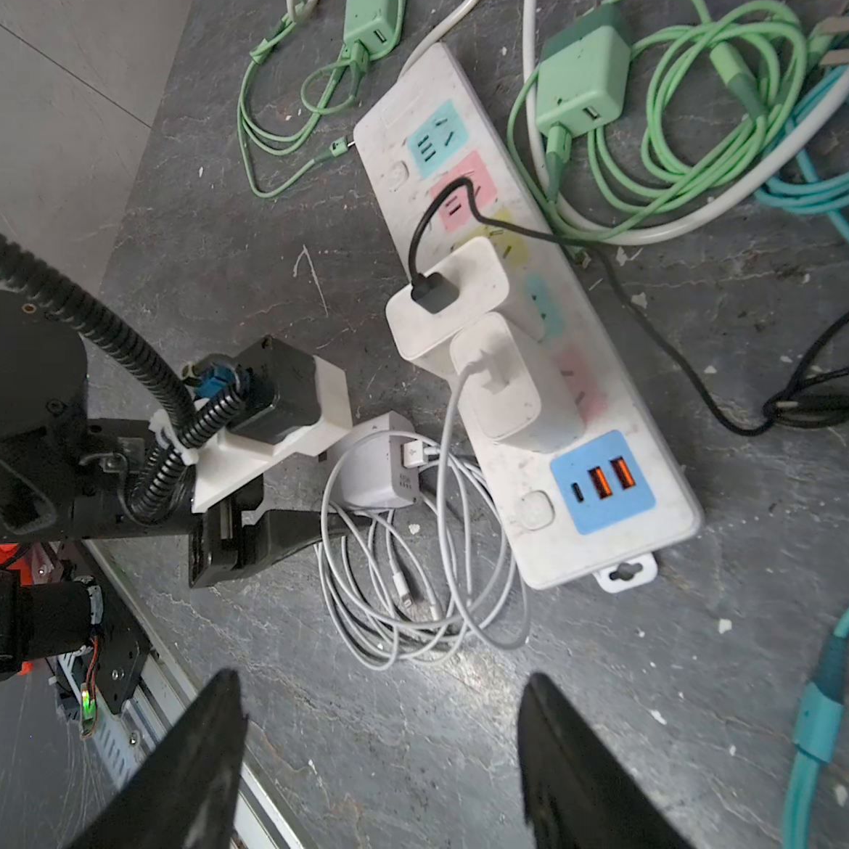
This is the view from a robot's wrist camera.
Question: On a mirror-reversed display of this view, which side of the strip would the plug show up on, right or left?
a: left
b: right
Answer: b

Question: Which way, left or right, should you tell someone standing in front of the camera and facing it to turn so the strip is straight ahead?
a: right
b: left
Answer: b

